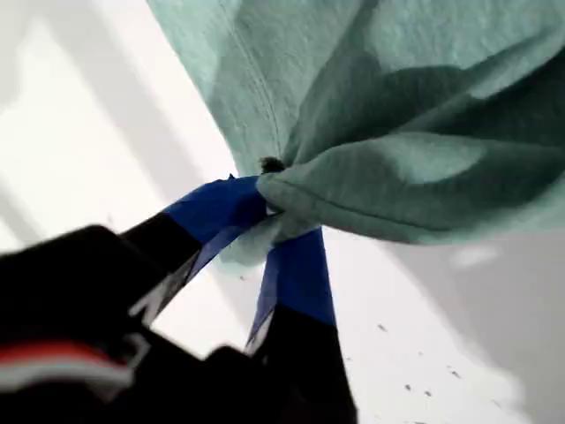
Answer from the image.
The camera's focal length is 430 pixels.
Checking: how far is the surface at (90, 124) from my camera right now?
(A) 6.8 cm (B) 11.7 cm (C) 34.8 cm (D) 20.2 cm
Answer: (D) 20.2 cm
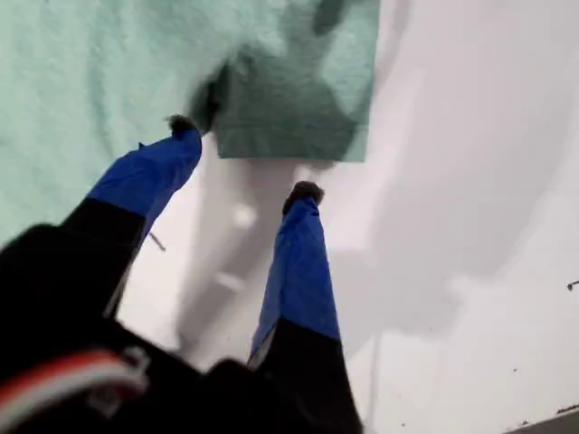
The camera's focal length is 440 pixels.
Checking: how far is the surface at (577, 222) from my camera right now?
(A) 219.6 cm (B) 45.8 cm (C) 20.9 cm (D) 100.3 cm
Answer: (C) 20.9 cm
